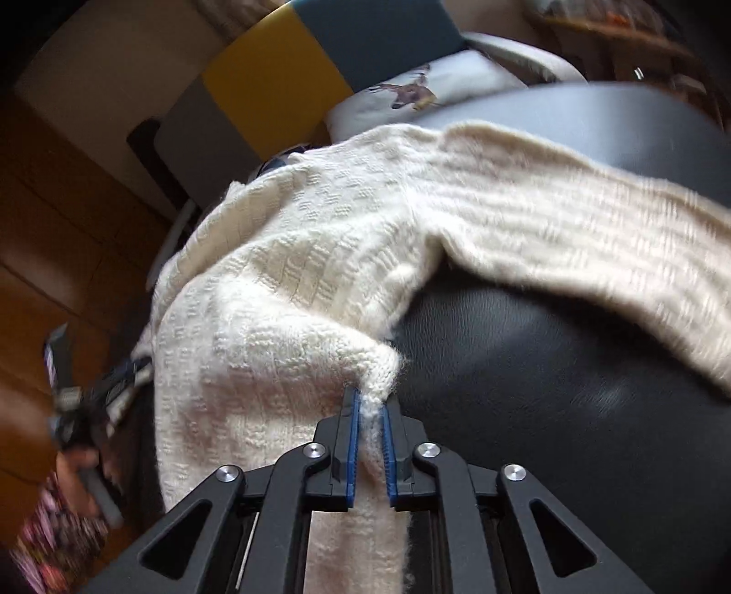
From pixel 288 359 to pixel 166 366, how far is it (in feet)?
0.48

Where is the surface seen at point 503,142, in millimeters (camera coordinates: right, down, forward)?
(119, -154, 187)

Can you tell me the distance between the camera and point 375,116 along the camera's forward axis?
1.735ft

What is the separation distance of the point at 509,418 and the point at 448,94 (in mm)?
644

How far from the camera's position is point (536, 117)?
20.9cm

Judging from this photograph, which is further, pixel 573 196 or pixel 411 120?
pixel 411 120

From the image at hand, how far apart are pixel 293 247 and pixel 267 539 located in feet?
0.58

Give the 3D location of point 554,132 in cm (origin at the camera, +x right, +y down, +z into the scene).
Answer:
(19.1, -19.0, 18.9)

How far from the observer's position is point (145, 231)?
3.786ft

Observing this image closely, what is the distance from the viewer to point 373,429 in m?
0.11

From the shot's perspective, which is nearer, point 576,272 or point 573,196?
point 576,272

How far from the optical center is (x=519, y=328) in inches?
5.73

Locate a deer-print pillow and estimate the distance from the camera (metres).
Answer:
[425,92], 0.472 metres

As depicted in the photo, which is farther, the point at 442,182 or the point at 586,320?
the point at 442,182

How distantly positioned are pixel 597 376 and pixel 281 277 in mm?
206

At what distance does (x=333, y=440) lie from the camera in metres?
0.09

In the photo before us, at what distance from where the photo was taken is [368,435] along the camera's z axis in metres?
0.11

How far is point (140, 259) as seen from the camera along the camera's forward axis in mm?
1116
